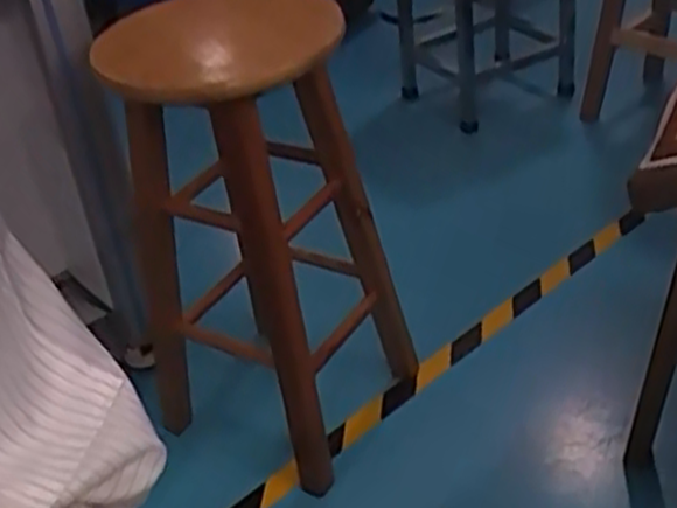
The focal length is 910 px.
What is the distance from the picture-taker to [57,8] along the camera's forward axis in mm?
1080

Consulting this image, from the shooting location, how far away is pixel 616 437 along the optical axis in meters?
1.387

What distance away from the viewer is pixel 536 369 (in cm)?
153.5

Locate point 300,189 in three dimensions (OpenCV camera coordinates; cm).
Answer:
(-5.4, -9.1, 127.7)

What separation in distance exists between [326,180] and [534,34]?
1371 millimetres

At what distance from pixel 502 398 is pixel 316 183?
51.2 centimetres

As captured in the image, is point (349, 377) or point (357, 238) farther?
point (349, 377)

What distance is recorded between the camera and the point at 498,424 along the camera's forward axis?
1.510 m

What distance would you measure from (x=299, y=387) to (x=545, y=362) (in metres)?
0.532

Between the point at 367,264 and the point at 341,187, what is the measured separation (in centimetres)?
14.8

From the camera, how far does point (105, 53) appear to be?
3.381 ft

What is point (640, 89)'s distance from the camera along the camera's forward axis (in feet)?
8.187

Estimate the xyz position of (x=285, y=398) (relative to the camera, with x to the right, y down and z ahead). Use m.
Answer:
(-0.072, 0.195, 1.228)

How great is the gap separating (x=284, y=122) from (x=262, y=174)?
19.9 cm

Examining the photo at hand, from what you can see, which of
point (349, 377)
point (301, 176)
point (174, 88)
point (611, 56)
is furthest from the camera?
point (611, 56)

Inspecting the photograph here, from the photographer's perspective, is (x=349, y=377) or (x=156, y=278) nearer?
(x=156, y=278)

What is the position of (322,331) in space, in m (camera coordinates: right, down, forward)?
(-0.025, 0.122, 1.436)

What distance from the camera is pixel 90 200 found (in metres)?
1.185

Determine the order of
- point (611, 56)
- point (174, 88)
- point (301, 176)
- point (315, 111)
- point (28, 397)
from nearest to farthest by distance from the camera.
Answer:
point (28, 397) → point (174, 88) → point (315, 111) → point (301, 176) → point (611, 56)

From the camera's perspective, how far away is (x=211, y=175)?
3.585ft

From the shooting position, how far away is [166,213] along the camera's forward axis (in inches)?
45.11

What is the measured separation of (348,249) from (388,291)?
3.58 inches

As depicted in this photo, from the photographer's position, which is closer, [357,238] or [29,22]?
[29,22]
